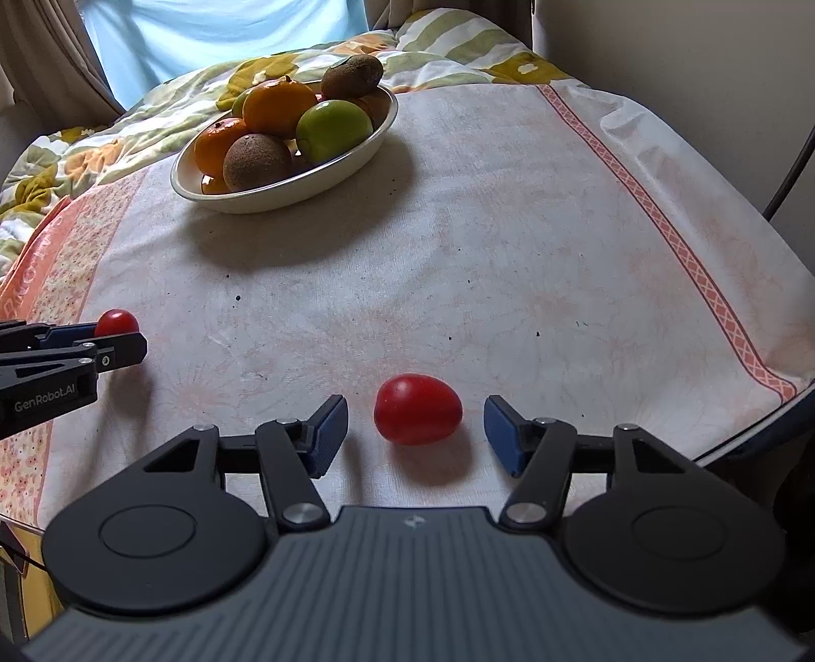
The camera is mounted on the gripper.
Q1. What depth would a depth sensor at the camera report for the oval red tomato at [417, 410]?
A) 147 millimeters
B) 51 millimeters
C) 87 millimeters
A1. A)

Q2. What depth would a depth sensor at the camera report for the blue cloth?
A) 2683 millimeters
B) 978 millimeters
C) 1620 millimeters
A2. B)

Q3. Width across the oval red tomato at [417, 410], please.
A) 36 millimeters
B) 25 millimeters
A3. A)

